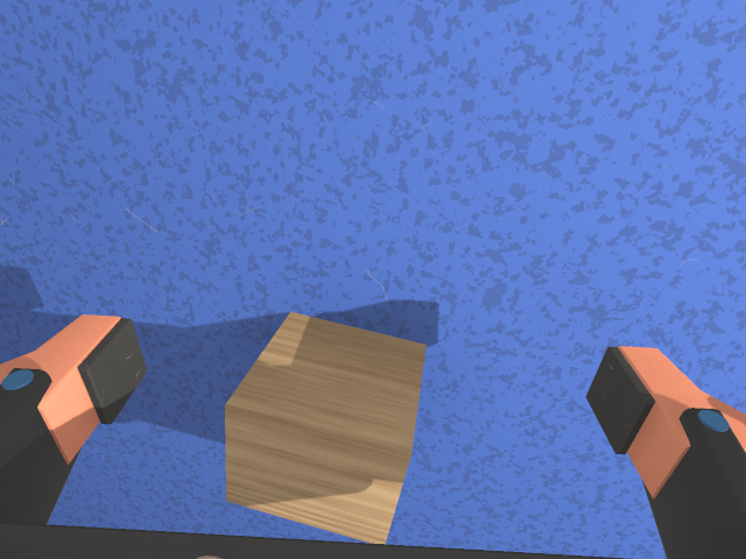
Which way and how far, on each of its three axes, should the hand travel to reach the block? I need it in centimetres.
Answer:
1.1 to the left, 2.4 down and 0.1 back
fingertips to the surface at column 625, row 262, forward component along the tool axis only? I need it in centimetres. Number only.
Answer:
3.6
Sideways, where's the surface at column 226, row 142 compared to the fingertips? I need it in centimetres.
Answer:
4.7 to the left
